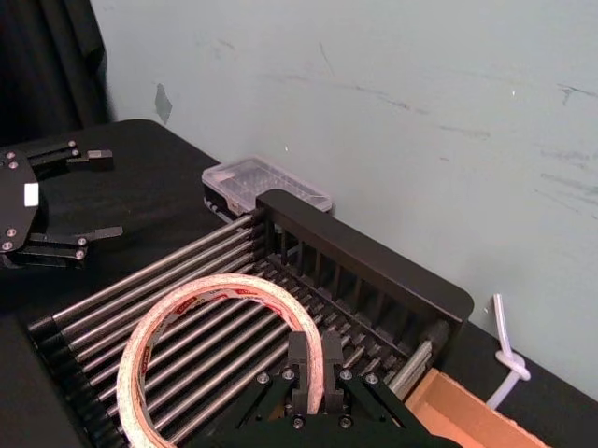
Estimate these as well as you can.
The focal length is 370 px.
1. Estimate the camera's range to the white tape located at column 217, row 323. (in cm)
33.0cm
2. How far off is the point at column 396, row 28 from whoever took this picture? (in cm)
30.4cm
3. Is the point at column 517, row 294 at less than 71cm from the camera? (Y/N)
Y
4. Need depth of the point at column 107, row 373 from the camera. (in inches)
11.0in
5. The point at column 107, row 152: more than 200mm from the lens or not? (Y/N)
Y
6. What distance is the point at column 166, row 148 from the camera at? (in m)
0.646m
